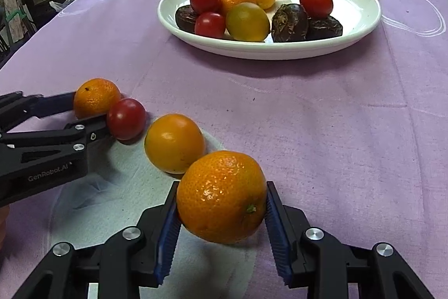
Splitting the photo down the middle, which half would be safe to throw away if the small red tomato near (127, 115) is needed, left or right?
right
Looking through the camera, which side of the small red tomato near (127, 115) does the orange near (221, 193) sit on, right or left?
right
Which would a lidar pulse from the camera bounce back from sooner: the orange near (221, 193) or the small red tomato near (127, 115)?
the orange
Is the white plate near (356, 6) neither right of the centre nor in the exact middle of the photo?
no
